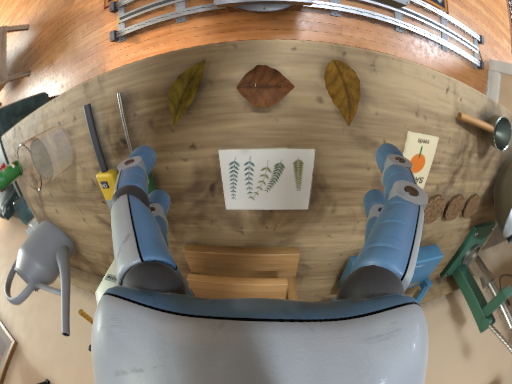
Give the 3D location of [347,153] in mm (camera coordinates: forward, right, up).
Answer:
(261, 128, 54)

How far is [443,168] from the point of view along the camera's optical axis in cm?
25.5

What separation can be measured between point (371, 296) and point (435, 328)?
730 mm

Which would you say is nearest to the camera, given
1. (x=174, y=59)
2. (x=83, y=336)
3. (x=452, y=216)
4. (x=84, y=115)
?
(x=174, y=59)

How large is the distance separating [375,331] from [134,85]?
321mm

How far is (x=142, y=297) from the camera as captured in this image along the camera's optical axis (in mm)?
34

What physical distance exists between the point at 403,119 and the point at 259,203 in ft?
0.832

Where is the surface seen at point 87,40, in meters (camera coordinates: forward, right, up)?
(0.755, -1.156, 1.039)

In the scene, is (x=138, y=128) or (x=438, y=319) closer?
(x=138, y=128)

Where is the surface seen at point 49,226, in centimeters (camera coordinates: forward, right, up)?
(38.5, -63.7, -10.6)

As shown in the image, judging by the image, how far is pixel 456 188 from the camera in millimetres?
273

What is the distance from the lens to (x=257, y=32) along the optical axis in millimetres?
822

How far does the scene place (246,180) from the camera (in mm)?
288

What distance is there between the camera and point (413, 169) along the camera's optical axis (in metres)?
0.261

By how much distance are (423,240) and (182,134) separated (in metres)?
0.537

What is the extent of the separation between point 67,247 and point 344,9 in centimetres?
153.3

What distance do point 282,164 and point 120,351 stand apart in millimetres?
264

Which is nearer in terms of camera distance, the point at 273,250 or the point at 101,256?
the point at 273,250

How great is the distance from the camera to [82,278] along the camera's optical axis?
1.656 ft

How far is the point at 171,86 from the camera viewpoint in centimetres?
21.0

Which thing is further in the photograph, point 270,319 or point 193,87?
point 193,87

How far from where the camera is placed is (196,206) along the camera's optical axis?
0.323 metres

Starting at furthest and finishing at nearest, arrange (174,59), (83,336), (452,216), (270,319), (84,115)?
(83,336), (452,216), (84,115), (174,59), (270,319)
